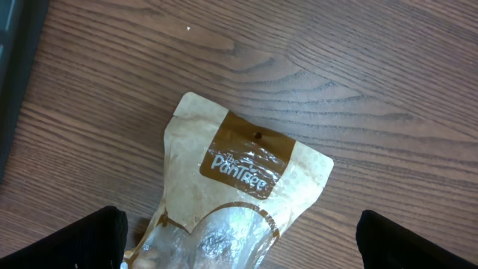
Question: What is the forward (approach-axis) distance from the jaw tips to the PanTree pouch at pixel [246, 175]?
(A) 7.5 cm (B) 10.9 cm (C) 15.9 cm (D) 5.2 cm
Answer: (B)

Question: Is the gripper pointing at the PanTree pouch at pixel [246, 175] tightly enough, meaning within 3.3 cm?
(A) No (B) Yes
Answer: (A)

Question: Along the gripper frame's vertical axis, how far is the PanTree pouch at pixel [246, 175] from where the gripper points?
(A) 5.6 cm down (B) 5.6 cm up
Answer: (A)

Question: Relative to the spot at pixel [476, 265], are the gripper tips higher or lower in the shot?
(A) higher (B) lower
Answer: (A)

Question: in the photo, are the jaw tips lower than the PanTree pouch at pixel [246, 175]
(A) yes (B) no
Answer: (A)

